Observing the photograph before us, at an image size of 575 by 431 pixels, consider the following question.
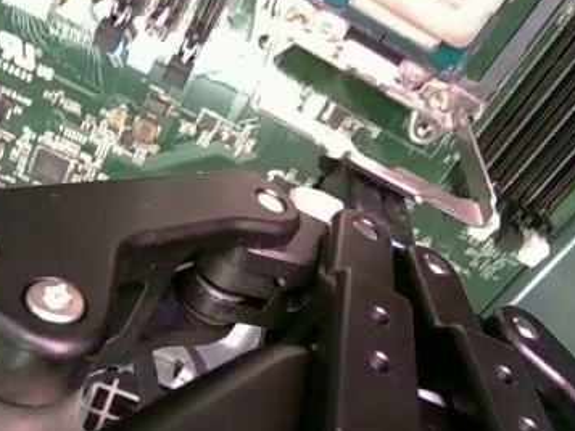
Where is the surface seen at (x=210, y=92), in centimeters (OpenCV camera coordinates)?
(-2.4, -3.9, 20.2)

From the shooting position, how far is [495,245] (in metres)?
0.227

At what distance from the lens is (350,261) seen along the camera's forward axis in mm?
112

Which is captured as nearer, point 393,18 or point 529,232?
point 393,18

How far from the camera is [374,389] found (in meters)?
0.079

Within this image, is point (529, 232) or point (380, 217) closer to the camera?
point (380, 217)

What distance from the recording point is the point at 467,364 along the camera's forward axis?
0.095 metres

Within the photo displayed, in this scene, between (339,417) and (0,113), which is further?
(0,113)

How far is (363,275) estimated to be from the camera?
107 millimetres

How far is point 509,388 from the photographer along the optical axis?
0.093 metres

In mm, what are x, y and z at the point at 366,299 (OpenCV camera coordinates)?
(12, 13, 98)

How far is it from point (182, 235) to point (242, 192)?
0.021 metres

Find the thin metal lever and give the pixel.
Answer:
(472, 177)

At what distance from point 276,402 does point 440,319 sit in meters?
0.040

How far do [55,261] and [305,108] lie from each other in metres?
0.135

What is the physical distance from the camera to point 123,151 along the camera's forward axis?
0.216 m

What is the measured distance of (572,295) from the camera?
205mm

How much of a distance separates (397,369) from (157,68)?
0.406ft
